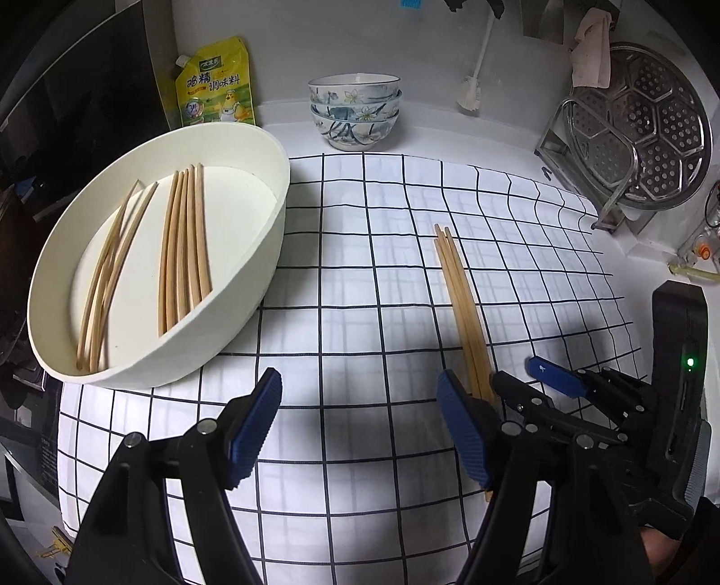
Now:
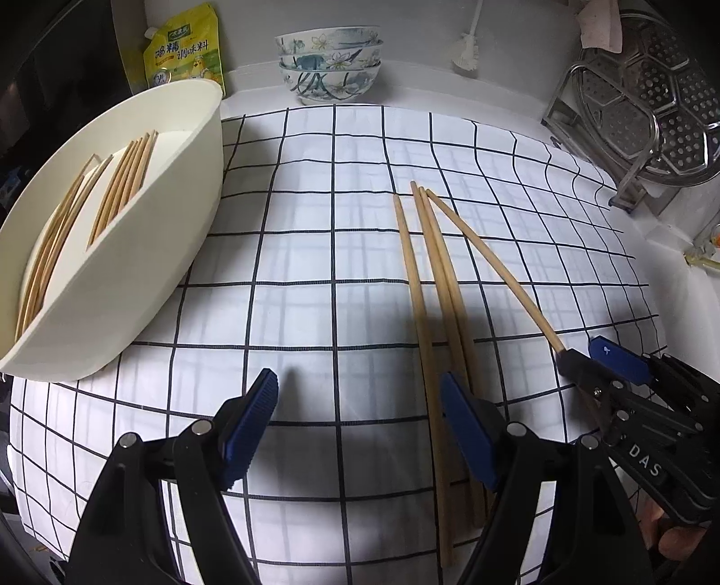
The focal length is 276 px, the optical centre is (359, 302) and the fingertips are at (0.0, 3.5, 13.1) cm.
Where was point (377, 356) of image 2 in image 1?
[413, 357]
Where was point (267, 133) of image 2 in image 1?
[308, 176]
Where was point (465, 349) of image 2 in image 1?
[473, 355]
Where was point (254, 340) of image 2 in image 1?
[325, 349]
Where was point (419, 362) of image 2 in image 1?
[442, 363]
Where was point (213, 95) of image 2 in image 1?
[273, 148]
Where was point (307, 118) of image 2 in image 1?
[341, 164]
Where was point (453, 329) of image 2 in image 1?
[465, 340]
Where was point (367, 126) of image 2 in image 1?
[391, 173]
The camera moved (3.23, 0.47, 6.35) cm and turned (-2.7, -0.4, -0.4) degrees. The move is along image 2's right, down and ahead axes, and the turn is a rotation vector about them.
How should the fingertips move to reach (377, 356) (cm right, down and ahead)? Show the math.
In image 1: (413, 357)
Lens distortion: small
Corrected for the turn = (413, 357) rotated by (2.7, 0.4, 0.4) degrees = (414, 344)
Shift in x = 414 − 377 = 37 px
Pixels from centre = 414 − 359 = 55 px
Depth = (focal length × move right − pixels from centre × move ahead) / shift = (276 × 3.23 − 55 × 6.35) / 37 = (891.48 − 349.25) / 37 = 542.23 / 37 = 14.7 cm
Right of the camera = (x − centre x) × depth / focal length = (377 − 359) × 14.7 / 276 = 1.0 cm
Down from the camera = (y − centre y) × depth / focal length = (356 − 302) × 14.7 / 276 = 2.9 cm
From the fingertips = (right, down, depth) − fingertips = (1.0, 2.9, 14.7) − (0.0, 3.5, 13.1) = (1.0, -0.6, 1.6) cm
Between the fingers? no
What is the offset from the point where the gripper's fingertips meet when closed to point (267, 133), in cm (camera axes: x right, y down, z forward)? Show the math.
In image 1: (308, 176)
Lens distortion: too large to triangulate
Depth by eye ≈ 21.8 cm
Right of the camera ≈ -8.8 cm
Down from the camera ≈ -16.2 cm
From the fingertips = (right, down, depth) − fingertips = (-8.8, -16.2, 21.8) − (0.0, 3.5, 13.1) = (-8.8, -19.7, 8.7) cm
Between the fingers? no
